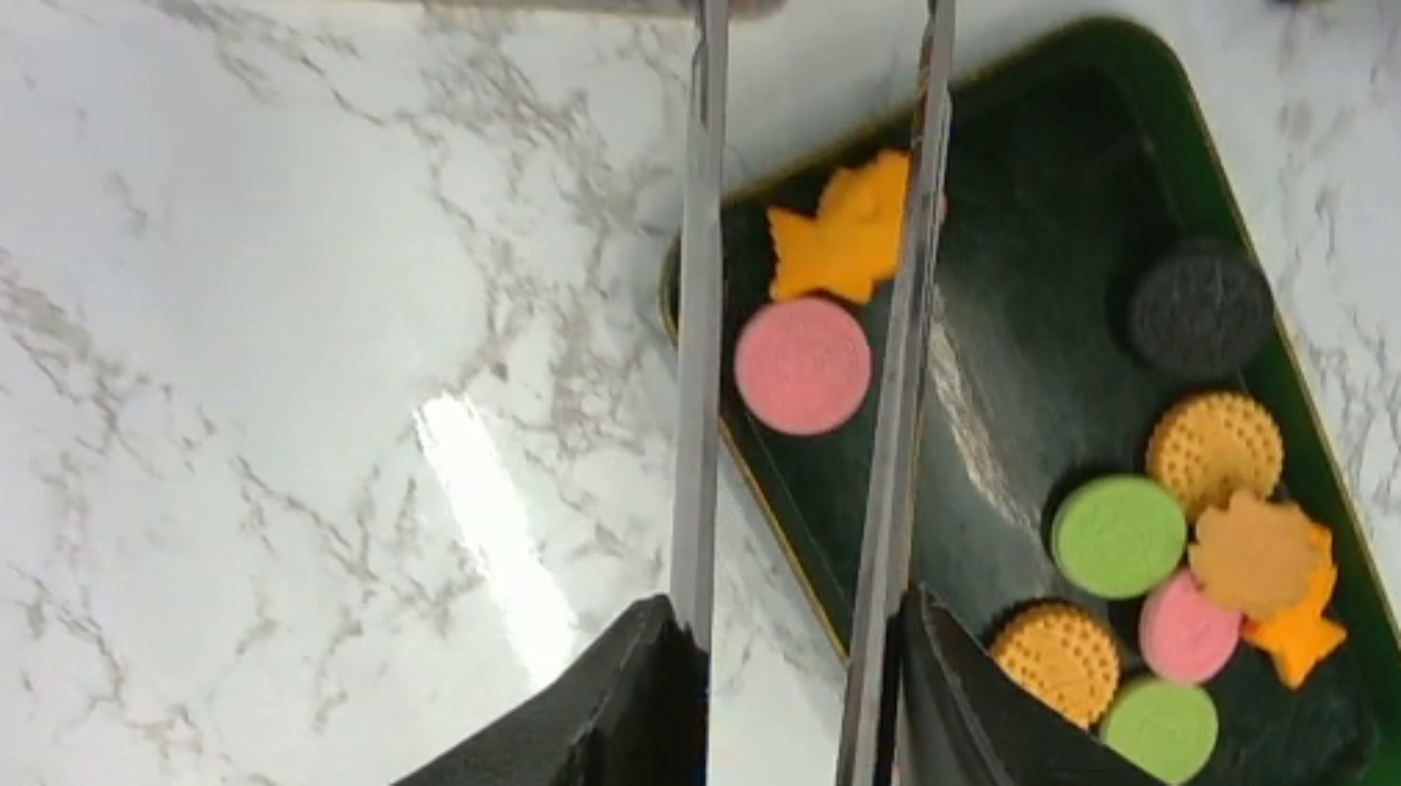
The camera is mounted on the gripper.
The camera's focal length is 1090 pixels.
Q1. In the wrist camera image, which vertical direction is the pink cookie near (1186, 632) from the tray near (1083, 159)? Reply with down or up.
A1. down

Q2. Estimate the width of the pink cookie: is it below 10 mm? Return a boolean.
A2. false

